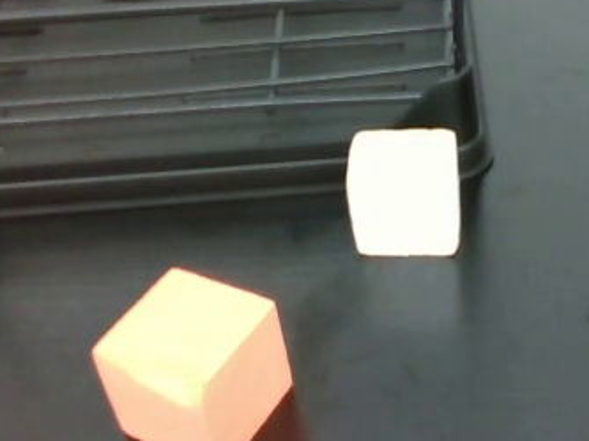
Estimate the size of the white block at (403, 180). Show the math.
Actual span: about 4.6 cm
Endpoints: (403, 130), (403, 255)
Apparent span = 255 - 130 = 125 px
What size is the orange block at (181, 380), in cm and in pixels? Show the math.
Actual span: about 5.5 cm
Endpoints: (137, 437), (251, 292)
Apparent span = sqrt((251 - 137)^2 + (437 - 292)^2) = 184 px
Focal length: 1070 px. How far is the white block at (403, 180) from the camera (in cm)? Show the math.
Distance = focal length * actual span / apparent span = 1070 * 4.6 / 125 = 39.4 cm
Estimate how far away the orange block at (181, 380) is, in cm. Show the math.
Distance = focal length * actual span / apparent span = 1070 * 5.5 / 184 = 32.0 cm
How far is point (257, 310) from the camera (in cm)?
31.6
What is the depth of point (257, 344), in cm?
31.4
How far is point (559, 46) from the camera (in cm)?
49.5
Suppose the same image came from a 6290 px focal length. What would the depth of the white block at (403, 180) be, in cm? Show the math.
Distance = focal length * actual span / apparent span = 6290 * 4.6 / 125 = 231.5 cm
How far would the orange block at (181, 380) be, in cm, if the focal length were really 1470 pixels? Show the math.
Distance = focal length * actual span / apparent span = 1470 * 5.5 / 184 = 43.9 cm
